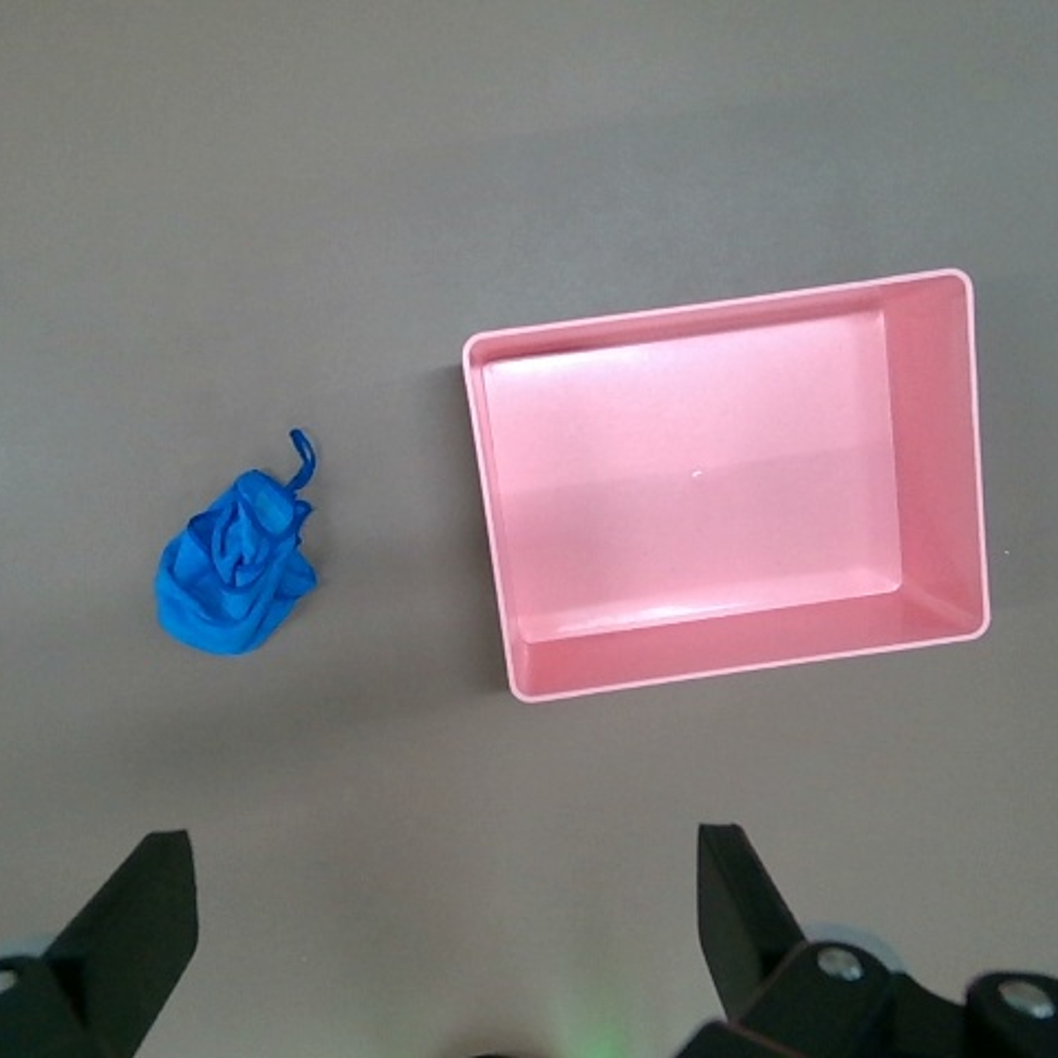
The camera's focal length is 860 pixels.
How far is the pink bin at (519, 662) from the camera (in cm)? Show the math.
Real size ~ 33.7 cm
Edges: (488, 520), (979, 453)
Apparent size = sqrt((979 - 488)**2 + (520 - 453)**2) = 496 px
Depth = focal length * real size / apparent size = 860 * 33.7 / 496 = 58.4 cm
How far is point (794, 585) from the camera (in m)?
0.656
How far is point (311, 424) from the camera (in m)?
0.634
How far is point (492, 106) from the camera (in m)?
0.596
